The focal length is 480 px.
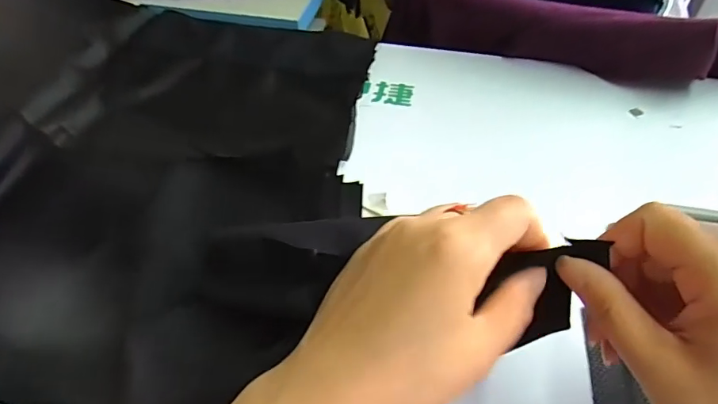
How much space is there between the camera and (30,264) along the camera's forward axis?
0.369 meters

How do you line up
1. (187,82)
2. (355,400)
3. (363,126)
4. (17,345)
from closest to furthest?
(355,400), (17,345), (363,126), (187,82)

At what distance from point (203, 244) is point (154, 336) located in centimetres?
7.8

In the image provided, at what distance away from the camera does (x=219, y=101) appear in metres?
0.505

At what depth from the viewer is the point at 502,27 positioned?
52.8 cm

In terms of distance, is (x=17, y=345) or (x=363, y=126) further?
(x=363, y=126)

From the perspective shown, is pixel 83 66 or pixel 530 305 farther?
pixel 83 66

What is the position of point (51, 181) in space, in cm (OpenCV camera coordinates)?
(-25.2, -1.7, 42.3)

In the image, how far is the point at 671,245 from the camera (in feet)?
0.570

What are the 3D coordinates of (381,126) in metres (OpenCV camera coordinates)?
(0.023, -0.073, 0.472)

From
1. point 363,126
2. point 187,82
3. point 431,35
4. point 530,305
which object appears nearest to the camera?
point 530,305

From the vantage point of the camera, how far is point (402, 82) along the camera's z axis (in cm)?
52.7

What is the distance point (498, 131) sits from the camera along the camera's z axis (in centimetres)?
47.1

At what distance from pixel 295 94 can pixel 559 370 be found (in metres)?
0.356

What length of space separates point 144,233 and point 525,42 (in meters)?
0.425

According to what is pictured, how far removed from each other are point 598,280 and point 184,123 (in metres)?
0.406

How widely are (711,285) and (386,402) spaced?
12.2 cm

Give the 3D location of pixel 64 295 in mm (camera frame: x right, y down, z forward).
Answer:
(-202, 65, 350)

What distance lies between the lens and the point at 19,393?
0.316 m

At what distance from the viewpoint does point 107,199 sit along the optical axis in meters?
0.405

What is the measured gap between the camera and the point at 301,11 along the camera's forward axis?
62.1cm

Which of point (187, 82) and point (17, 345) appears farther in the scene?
point (187, 82)

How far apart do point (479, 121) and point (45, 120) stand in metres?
0.402
